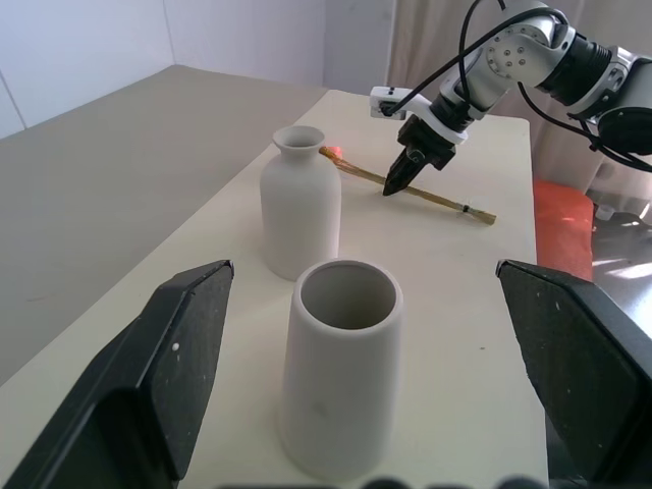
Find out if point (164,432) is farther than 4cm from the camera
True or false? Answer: True.
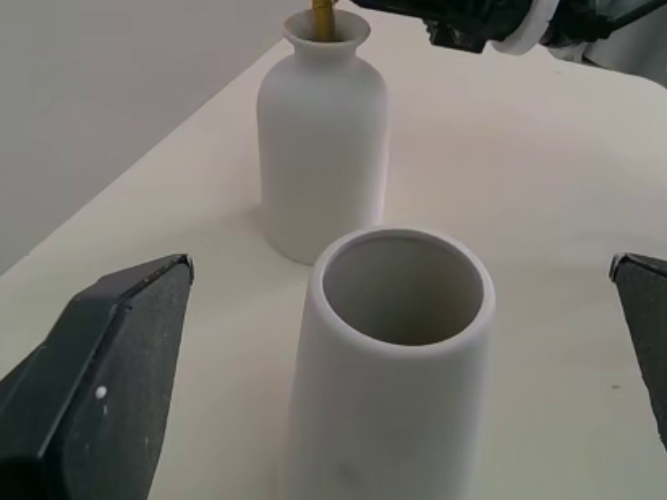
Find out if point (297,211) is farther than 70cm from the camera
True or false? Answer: False.
